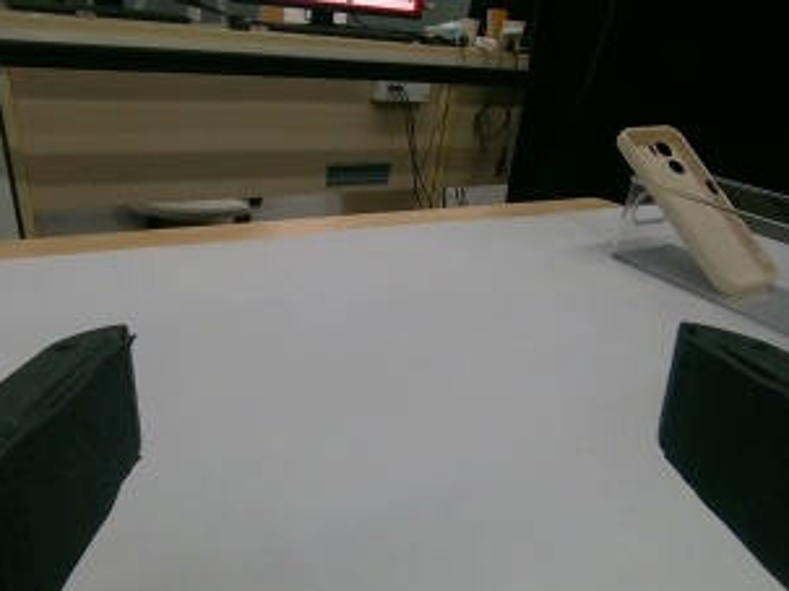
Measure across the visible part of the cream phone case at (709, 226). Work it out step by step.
Actual span ≈ 17.1 cm
Edge pixels: (639, 128), (754, 289)
Span in the image = √((754 - 639)² + (289 - 128)²) = 198 px
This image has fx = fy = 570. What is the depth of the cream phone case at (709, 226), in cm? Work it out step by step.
Distance = focal length · actual span / span in the image = 570 · 17.1 / 198 = 49.2 cm
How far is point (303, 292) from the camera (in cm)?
39.6
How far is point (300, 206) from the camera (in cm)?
224.9
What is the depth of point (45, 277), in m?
0.383
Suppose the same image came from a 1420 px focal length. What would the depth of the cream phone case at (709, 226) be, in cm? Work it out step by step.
Distance = focal length · actual span / span in the image = 1420 · 17.1 / 198 = 122.6 cm
